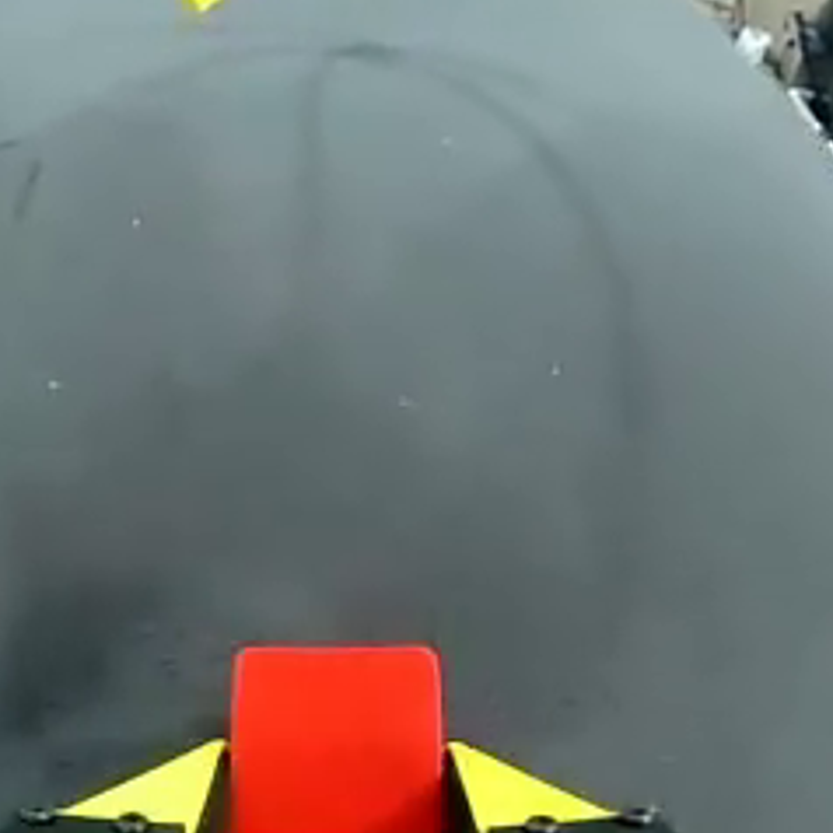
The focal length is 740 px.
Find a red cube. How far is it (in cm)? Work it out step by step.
Location: (337, 722)
Edge pixels: (232, 750), (442, 750)
Apparent size = 442 - 232 = 210 px
True size: about 3.1 cm
Distance = focal length * true size / apparent size = 740 * 3.1 / 210 = 10.9 cm
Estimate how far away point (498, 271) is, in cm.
20.9
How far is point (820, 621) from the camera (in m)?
0.150
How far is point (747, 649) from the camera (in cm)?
14.7
